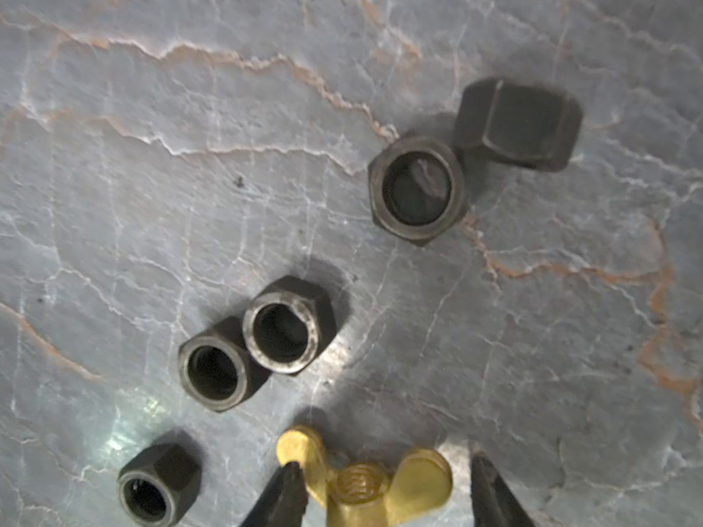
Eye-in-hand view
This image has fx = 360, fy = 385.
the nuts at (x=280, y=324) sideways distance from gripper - 3.2 centimeters to the left
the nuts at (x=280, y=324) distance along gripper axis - 2.2 centimeters
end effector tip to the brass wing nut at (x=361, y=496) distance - 0.9 centimeters
